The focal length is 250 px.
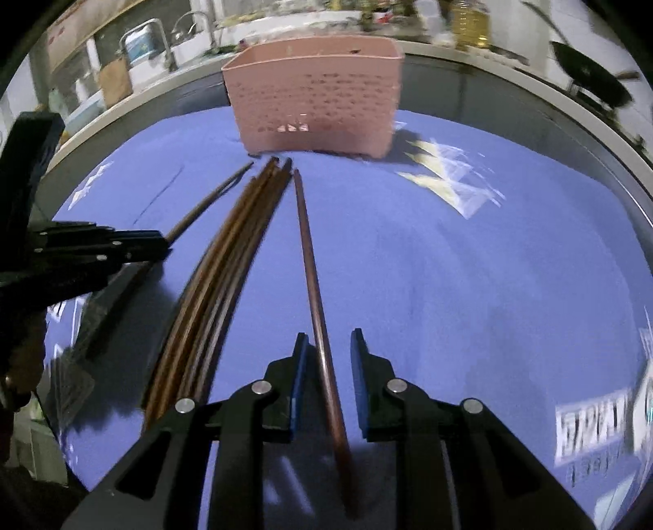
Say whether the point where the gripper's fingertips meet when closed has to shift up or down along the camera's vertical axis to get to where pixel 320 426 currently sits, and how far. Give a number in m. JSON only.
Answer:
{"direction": "down", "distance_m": 0.035}

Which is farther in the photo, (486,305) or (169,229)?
(169,229)

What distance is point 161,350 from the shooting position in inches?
5.11

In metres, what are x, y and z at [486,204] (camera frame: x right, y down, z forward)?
(0.137, -0.065, 0.181)

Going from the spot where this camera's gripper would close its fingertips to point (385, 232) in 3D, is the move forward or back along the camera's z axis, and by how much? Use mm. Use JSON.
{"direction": "forward", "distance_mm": 37}

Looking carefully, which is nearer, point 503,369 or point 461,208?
point 503,369

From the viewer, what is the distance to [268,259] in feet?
0.531

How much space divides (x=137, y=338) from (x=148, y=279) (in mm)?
49

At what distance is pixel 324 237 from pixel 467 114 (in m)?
0.837

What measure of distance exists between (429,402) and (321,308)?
0.084m

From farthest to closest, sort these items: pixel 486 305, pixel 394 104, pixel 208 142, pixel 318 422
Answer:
pixel 208 142
pixel 394 104
pixel 486 305
pixel 318 422

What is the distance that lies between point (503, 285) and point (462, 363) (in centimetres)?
6.5

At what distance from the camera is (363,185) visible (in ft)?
0.641

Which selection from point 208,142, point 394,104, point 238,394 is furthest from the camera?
point 208,142

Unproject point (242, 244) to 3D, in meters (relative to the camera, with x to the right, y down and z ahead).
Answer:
(-0.059, -0.024, 0.164)

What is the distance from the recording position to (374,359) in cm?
9.5

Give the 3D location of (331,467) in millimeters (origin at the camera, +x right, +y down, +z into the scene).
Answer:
(1, 90, 96)

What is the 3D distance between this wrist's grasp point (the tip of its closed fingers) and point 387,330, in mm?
32

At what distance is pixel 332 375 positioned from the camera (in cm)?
11.8

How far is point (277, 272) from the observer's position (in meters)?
0.155

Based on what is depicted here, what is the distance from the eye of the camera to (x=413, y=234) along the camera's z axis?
164 millimetres

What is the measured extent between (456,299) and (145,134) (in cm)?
66.6

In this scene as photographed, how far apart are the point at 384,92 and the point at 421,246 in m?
0.138

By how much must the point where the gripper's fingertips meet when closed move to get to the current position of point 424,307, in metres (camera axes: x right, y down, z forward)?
(0.054, -0.020, 0.007)

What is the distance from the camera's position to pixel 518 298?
13.4cm

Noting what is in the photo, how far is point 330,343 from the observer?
0.426ft

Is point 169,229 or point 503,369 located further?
point 169,229
